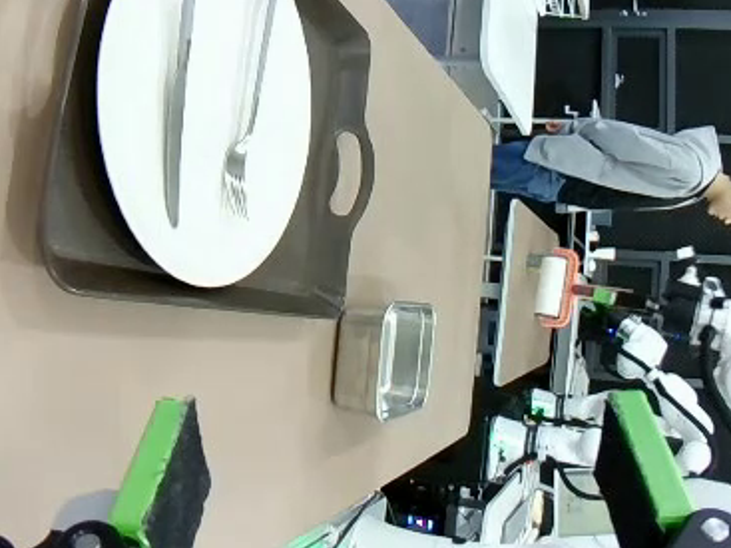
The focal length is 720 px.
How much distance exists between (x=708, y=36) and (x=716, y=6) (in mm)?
216

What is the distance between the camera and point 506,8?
1.548 m

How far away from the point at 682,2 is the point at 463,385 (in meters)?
3.890

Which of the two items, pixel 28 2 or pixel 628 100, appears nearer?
pixel 28 2

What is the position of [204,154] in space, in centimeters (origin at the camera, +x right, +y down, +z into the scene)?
(-11.1, -8.1, 48.5)

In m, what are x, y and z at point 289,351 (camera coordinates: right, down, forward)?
(-0.069, 0.071, 0.652)

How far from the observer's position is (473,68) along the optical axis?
4.924 feet

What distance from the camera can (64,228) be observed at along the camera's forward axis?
385 mm

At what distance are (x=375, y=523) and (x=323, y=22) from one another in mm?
905

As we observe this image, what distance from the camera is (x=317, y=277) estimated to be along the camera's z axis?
67.8 centimetres

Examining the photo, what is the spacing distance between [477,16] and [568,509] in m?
2.510

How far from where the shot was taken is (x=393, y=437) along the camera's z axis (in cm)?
94.0

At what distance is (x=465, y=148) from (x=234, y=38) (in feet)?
2.358

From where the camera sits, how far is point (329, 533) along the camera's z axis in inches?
44.38

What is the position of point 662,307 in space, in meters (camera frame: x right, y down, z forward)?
(0.491, 0.062, 1.132)

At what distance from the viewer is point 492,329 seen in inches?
88.54

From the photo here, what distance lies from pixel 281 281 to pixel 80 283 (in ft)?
0.857

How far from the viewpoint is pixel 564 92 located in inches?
174.89

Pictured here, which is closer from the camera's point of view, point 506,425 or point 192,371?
point 192,371

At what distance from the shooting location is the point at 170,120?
44.2 centimetres

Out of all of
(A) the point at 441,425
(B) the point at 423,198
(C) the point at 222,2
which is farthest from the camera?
(A) the point at 441,425

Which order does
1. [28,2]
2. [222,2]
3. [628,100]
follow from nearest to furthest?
[28,2]
[222,2]
[628,100]

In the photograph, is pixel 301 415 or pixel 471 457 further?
pixel 471 457
